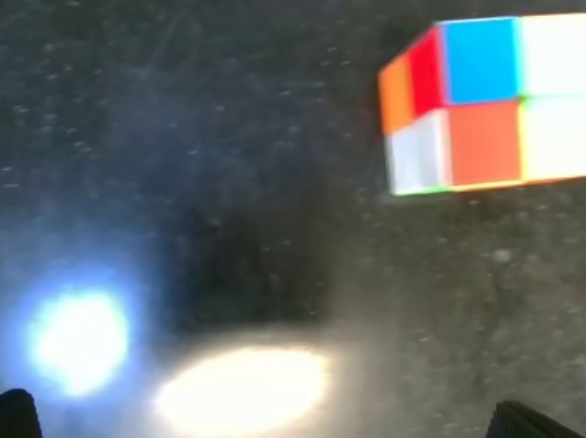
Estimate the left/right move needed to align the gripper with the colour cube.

Right by 6.6 centimetres

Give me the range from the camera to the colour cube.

14.0 centimetres

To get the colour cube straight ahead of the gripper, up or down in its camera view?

Up

